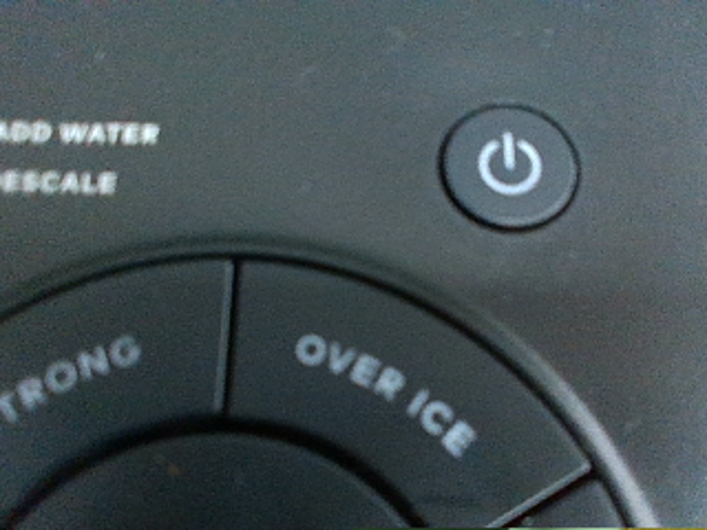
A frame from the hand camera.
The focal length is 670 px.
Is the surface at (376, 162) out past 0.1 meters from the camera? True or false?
false
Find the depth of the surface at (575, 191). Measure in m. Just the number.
0.060
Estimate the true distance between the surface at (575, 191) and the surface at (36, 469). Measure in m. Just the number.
0.050
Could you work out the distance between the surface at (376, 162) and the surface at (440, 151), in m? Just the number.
0.006
